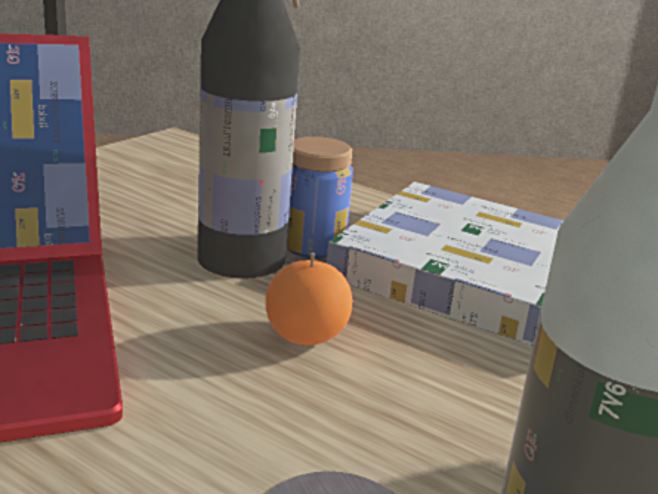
Please report the distance between the lens and the box near x=453, y=258. Answer in cm. Return JSON.

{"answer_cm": 60.3}

Measure how far the box near x=453, y=258 and pixel x=178, y=190 are from each other. Answer in cm. Return JSON.

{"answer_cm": 32.0}

the depth at the bottle near x=246, y=133, in cm? Return JSON.

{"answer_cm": 56.3}

What's the 3D distance the jar near x=318, y=194 to the bottle near x=246, y=133, in cm? Return JSON.

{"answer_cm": 9.4}

Say the depth of the jar near x=318, y=194. Answer in cm. Return JSON.

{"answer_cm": 62.7}

I want to know how far pixel x=212, y=207 is from the camera. Answer in cm. Return JSON.

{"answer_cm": 59.7}

Find the real distance, not the image one, between pixel x=451, y=182 and pixel x=48, y=191. Answer in cm. Return JSON.

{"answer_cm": 245.5}

